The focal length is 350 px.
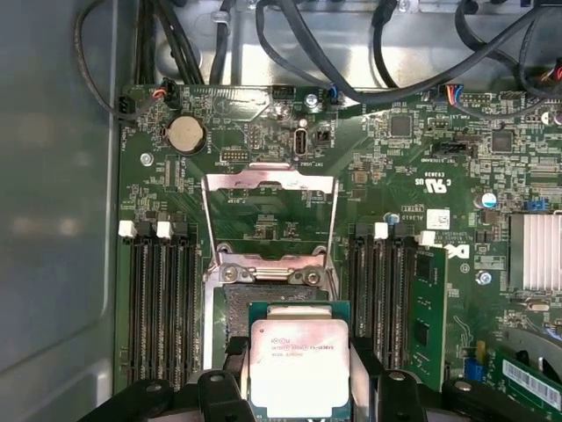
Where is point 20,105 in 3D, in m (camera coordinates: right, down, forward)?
(-0.096, -0.041, 0.128)

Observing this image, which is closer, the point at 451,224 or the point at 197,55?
the point at 451,224

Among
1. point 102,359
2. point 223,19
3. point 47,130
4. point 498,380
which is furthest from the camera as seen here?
point 223,19

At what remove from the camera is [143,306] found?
199 millimetres

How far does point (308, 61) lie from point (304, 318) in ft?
0.494

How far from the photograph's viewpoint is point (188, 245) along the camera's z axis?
197mm

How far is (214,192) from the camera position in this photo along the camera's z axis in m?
0.200

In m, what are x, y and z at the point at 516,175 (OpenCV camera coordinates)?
(0.136, -0.023, 0.197)

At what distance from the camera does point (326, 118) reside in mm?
200

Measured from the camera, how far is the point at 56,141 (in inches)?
5.91

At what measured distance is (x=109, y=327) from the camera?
19.8 centimetres

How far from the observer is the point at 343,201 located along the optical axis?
0.654ft

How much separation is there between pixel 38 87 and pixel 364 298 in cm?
18.3

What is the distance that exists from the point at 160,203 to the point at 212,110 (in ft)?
0.202

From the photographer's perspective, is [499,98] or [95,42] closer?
[95,42]

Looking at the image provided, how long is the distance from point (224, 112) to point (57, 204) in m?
0.099

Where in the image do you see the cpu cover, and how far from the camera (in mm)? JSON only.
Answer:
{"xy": [269, 175], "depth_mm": 198}

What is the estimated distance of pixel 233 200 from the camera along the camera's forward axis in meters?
0.200
